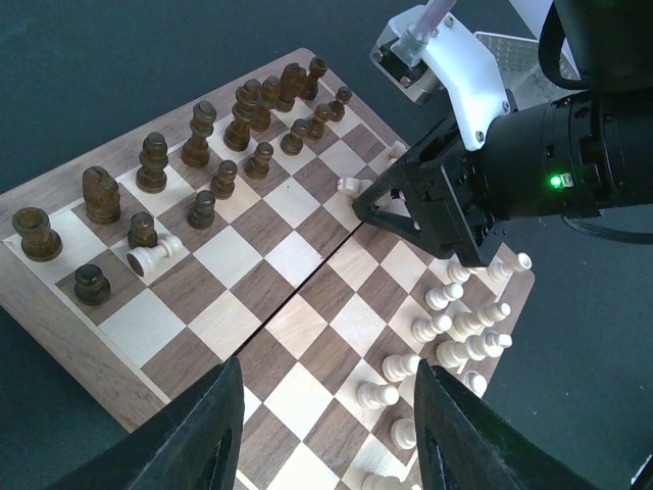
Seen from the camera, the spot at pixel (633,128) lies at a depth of 15.9 cm.
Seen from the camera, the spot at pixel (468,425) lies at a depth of 6.3 cm.
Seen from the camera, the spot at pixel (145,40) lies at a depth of 31.1 cm.
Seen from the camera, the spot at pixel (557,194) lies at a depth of 18.3 cm.
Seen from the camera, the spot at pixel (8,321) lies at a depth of 20.3 cm.
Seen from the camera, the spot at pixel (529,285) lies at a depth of 34.0 cm.
